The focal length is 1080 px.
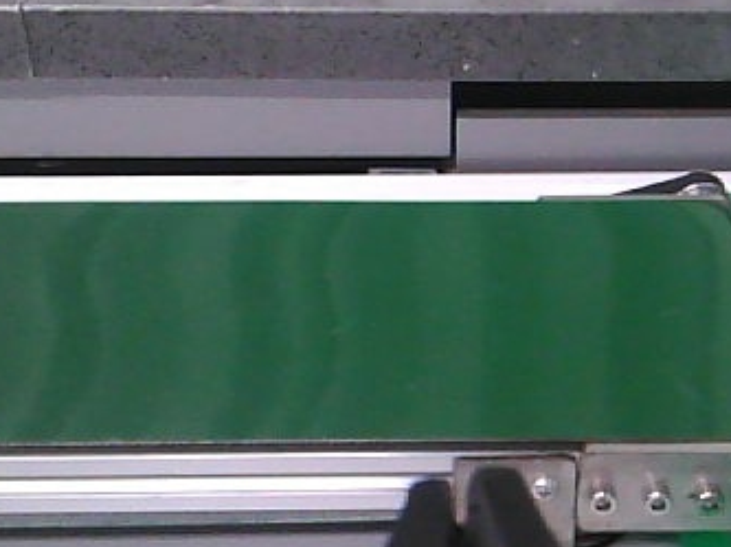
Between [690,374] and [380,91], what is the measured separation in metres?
0.32

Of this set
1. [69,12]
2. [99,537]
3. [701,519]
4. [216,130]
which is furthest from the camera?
[216,130]

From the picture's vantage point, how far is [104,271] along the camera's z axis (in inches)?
15.06

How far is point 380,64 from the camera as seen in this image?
1.877 feet

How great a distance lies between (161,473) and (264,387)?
0.04 metres

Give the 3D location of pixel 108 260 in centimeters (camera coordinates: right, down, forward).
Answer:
(-8.9, -0.5, 38.9)

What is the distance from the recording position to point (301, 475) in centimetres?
29.6

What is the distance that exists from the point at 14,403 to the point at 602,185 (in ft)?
1.21

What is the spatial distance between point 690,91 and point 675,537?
1.084ft

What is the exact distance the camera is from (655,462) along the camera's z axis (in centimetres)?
28.4

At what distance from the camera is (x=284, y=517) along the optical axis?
0.996ft

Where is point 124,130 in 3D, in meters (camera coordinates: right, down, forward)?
(-0.133, -0.079, 0.612)

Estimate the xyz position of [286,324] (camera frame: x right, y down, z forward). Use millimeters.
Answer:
(-25, 16, 348)

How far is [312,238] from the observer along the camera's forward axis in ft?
1.31

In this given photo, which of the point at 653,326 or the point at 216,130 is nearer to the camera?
the point at 653,326

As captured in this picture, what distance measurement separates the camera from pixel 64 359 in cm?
33.5

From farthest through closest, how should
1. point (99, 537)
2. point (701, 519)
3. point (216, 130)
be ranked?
1. point (216, 130)
2. point (99, 537)
3. point (701, 519)

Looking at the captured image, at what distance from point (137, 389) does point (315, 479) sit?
0.202 ft

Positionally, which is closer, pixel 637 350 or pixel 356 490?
pixel 356 490

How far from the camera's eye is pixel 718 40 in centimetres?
55.4

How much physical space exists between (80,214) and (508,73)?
250 mm

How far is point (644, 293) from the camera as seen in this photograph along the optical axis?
0.36 meters

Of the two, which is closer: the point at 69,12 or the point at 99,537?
the point at 99,537
